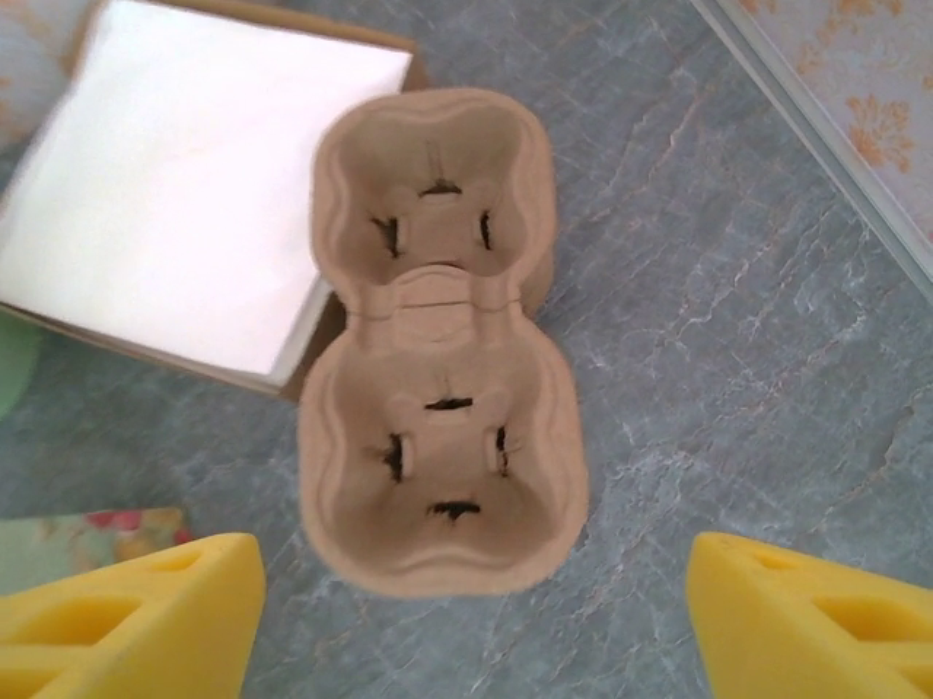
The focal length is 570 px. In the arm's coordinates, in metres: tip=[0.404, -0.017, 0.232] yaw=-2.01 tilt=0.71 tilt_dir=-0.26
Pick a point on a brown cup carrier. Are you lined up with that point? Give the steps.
Brown cup carrier: at (438, 335)
Spot straight below the gripper: (525, 517)
Offset right in the image ~ -0.032 m
Offset up in the image ~ 0.069 m
Image right, in the arm's axes = (cos(yaw), sin(yaw)) = (cos(-2.01), sin(-2.01)) = (-0.425, -0.905)
Image up, in the arm's axes = (-sin(yaw), cos(yaw)) = (0.905, -0.425)
Move = offset right * image right + offset up * image up = -0.032 * (-0.425, -0.905) + 0.069 * (0.905, -0.425) = (0.076, 0.000) m
Goal = tip + move = (0.404, -0.017) + (0.076, 0.000) = (0.480, -0.017) m
Distance to move = sqrt(0.076**2 + 0.000**2) = 0.076 m
Lined up (within 0.02 m)? 0.076 >= 0.02, so no
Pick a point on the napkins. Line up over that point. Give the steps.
Napkins: at (190, 190)
Spot straight below the gripper: (525, 517)
Offset right in the image ~ -0.183 m
Offset up in the image ~ 0.171 m
Image right, in the arm's axes = (cos(yaw), sin(yaw)) = (cos(-2.01), sin(-2.01)) = (-0.425, -0.905)
Image up, in the arm's axes = (-sin(yaw), cos(yaw)) = (0.905, -0.425)
Move = offset right * image right + offset up * image up = -0.183 * (-0.425, -0.905) + 0.171 * (0.905, -0.425) = (0.233, 0.093) m
Goal = tip + move = (0.404, -0.017) + (0.233, 0.093) = (0.637, 0.076) m
Distance to move = sqrt(0.233**2 + 0.093**2) = 0.251 m
Lined up already (within 0.02 m)? 0.251 >= 0.02, so no
